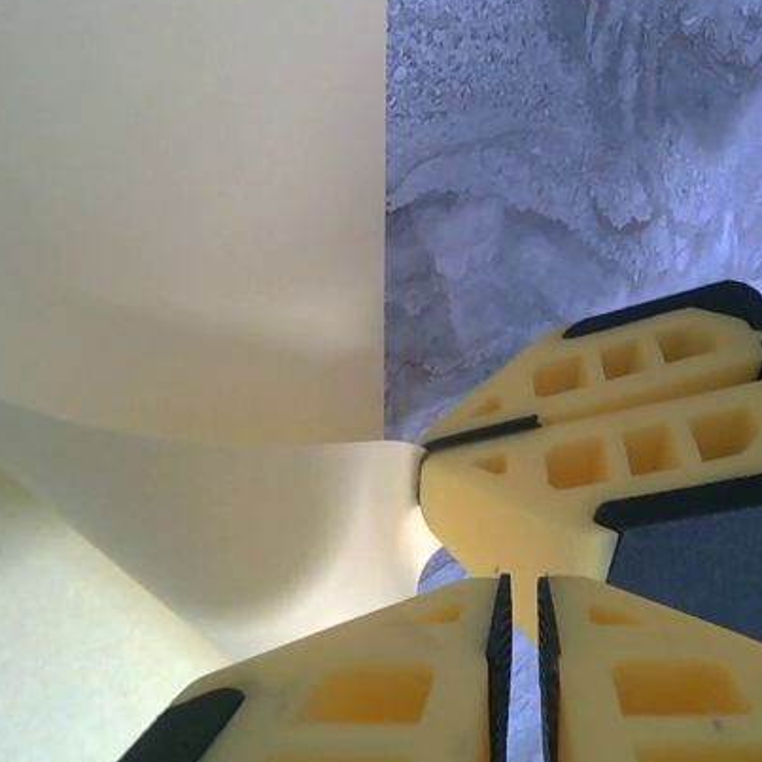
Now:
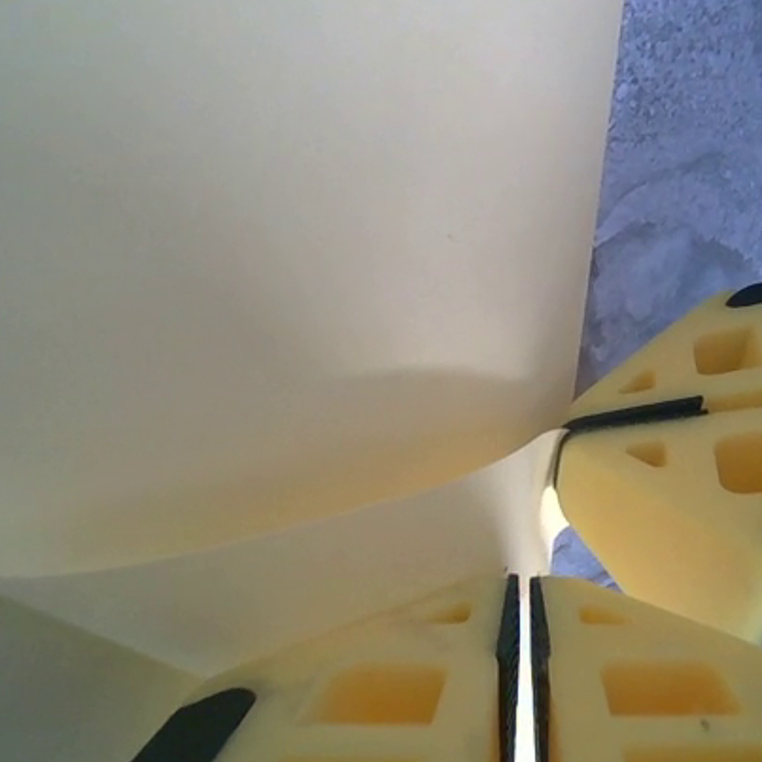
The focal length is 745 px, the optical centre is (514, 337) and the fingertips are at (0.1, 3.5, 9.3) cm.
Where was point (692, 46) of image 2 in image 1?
[476, 34]
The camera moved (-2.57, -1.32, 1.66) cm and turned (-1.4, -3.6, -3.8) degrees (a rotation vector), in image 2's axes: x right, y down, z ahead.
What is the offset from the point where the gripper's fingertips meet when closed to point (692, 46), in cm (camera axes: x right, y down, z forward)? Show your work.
Match in image 1: (476, 34)
Lens distortion: small
Without the rotation = (476, 34) rotated by (1.4, 3.6, 3.8) degrees = (544, 12)
Shift in x = 544 - 692 = -148 px
Pixels from centre = 544 - 514 = 30 px
Depth = (focal length · move right - pixels from centre · move ahead) / shift = (745 · (-2.57) - 30 · 1.66) / (-148) = (-1914.65 - 49.8) / (-148) = -1964.45 / (-148) = 13.3 cm
Right of the camera = (x - centre x) · depth / focal length = (692 - 514) · 13.3 / 745 = 3.2 cm
Down from the camera = (y - centre y) · depth / focal length = (46 - 337) · 13.3 / 745 = -5.2 cm
Offset = (right, down, depth) - fingertips = (3.2, -5.2, 13.3) - (0.1, 3.5, 9.3) = (3.1, -8.7, 4.0) cm
Would closing now pinch that exact spot? no
